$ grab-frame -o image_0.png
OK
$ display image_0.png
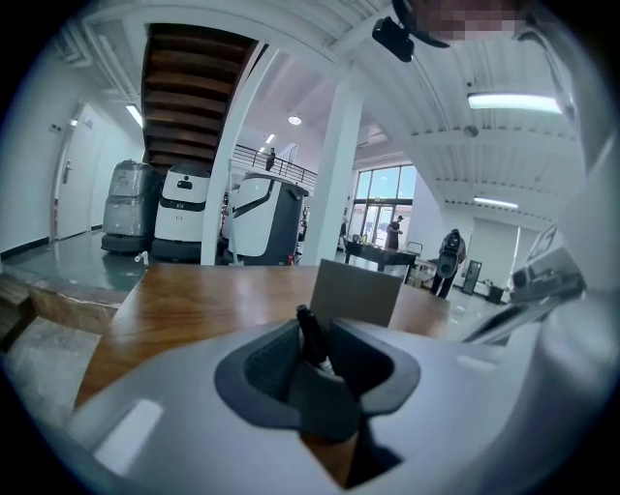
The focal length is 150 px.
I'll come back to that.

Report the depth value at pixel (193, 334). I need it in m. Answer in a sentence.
Pixel (193, 334) has a depth from the camera of 0.17 meters.
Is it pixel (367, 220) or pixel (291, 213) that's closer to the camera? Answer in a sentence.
Comparing pixel (367, 220) and pixel (291, 213), the smaller distance from the camera belongs to pixel (291, 213).
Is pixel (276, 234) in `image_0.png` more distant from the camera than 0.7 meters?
yes
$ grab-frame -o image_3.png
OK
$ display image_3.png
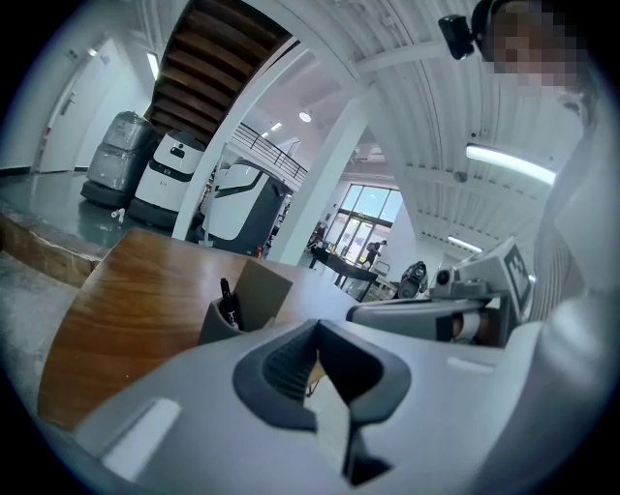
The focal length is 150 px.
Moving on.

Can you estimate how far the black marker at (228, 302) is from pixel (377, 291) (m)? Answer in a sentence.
The direct distance between pixel (377, 291) and the black marker at (228, 302) works out to 4.72 meters.
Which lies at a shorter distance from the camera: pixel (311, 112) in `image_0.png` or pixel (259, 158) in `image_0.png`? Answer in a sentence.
Depth-wise, of pixel (311, 112) in `image_0.png` and pixel (259, 158) in `image_0.png`, the nearer is pixel (311, 112) in `image_0.png`.
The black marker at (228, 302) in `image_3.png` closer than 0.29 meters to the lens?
yes
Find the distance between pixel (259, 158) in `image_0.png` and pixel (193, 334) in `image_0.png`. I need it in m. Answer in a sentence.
The distance of pixel (259, 158) in `image_0.png` from pixel (193, 334) in `image_0.png` is about 7.34 meters.
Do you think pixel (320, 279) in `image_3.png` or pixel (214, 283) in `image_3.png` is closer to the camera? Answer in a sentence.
Measured from the camera, the closer of pixel (320, 279) in `image_3.png` and pixel (214, 283) in `image_3.png` is pixel (214, 283) in `image_3.png`.
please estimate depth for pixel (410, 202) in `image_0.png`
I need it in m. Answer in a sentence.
The picture puts pixel (410, 202) in `image_0.png` at a depth of 5.29 meters.
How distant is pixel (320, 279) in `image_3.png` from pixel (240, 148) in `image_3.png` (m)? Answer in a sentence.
From pixel (240, 148) in `image_3.png` to pixel (320, 279) in `image_3.png` it is 6.59 meters.
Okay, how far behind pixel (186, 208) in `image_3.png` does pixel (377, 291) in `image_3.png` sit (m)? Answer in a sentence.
Compared with pixel (186, 208) in `image_3.png`, pixel (377, 291) in `image_3.png` is farther from the lens by 3.33 meters.
